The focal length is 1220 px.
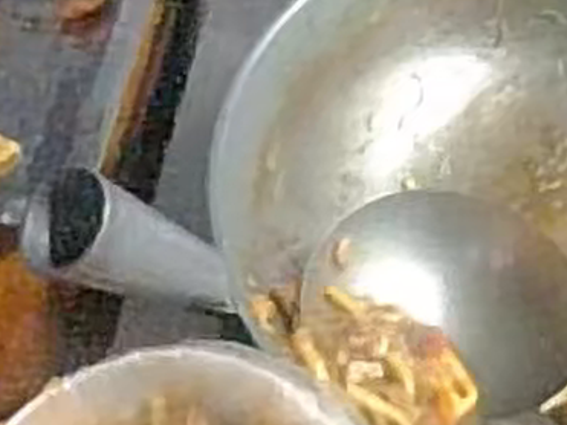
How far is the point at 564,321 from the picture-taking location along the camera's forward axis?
514 millimetres

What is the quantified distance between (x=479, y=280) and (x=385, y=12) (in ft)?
0.57

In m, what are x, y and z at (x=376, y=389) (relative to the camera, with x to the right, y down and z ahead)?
(0.037, 0.070, 0.487)

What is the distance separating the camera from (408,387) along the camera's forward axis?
0.50 metres

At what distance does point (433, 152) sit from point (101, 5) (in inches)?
9.65

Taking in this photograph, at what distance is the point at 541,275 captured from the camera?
0.52 metres

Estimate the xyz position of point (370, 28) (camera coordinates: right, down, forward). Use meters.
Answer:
(0.045, -0.094, 0.618)

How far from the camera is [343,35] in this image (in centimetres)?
61.0

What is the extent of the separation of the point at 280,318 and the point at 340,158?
0.13m

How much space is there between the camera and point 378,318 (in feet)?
1.74

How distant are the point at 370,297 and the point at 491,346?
0.202ft

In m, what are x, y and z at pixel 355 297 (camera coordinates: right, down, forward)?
(0.032, 0.037, 0.536)

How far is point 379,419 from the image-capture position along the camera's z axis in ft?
1.56

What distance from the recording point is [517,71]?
2.062 feet

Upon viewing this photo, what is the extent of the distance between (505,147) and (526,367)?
151 mm

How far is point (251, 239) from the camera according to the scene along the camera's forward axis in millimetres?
536

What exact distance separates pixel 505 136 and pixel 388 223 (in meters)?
0.12

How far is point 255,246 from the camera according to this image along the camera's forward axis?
53.5 cm
